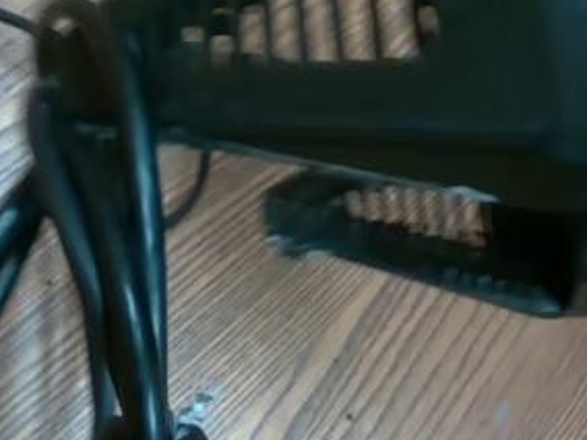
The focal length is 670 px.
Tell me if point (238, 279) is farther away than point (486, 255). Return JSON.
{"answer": true}

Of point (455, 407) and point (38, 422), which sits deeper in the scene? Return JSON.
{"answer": "point (455, 407)"}

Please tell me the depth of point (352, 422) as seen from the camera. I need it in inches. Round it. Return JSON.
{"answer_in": 12}

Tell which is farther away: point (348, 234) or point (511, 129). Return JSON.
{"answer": "point (348, 234)"}

